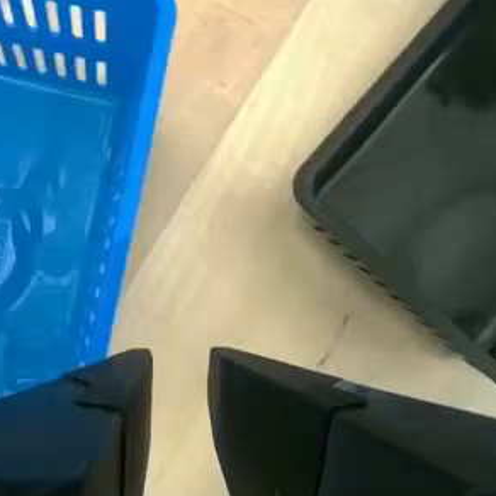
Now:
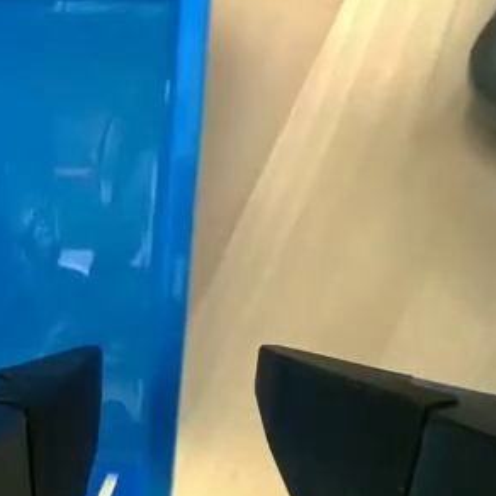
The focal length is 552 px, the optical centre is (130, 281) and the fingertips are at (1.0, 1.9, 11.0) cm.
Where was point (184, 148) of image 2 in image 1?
[125, 224]
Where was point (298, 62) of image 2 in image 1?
[197, 156]
